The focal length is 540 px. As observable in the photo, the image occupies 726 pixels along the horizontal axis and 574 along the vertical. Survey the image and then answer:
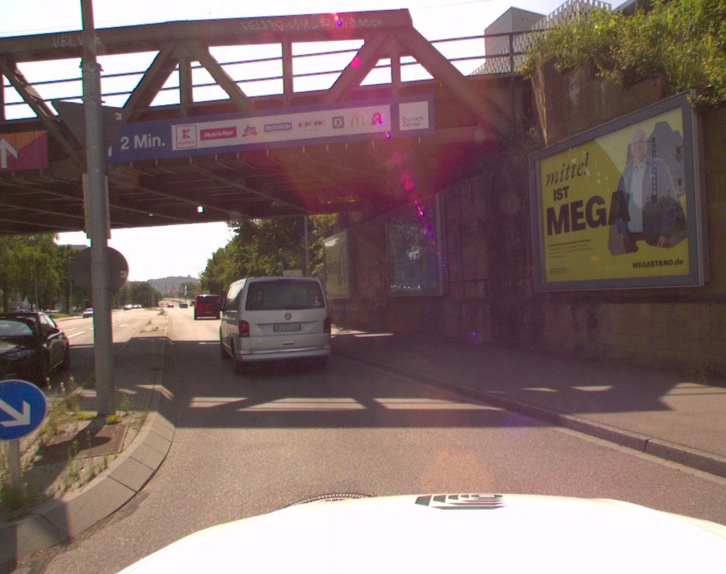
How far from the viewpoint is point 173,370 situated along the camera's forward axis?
12304 mm

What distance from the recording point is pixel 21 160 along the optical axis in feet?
53.3

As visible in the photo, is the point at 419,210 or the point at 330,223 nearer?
the point at 419,210

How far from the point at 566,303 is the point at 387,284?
9.98 m

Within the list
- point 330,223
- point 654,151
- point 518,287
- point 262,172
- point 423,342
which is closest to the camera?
point 654,151

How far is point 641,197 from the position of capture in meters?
7.96

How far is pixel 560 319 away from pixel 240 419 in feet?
21.0

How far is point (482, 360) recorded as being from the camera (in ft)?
33.8

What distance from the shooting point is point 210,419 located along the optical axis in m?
7.21

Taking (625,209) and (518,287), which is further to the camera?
(518,287)

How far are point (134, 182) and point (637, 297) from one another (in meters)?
15.1

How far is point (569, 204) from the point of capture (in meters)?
9.62

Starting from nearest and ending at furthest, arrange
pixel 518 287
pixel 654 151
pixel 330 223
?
pixel 654 151
pixel 518 287
pixel 330 223

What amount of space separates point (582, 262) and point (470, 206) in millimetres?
4787

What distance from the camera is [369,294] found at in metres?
21.5

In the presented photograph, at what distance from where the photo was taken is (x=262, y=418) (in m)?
7.15

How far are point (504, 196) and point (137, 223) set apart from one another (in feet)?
64.3

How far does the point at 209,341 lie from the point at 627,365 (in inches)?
630

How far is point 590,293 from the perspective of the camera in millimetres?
9523

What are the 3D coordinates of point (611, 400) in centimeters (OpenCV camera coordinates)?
(306, 138, 616)

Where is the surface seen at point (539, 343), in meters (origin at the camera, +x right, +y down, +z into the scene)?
(3.79, 1.20, 10.93)

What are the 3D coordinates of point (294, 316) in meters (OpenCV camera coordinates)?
(-1.18, 0.55, 10.43)

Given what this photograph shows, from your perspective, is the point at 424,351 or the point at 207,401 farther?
the point at 424,351
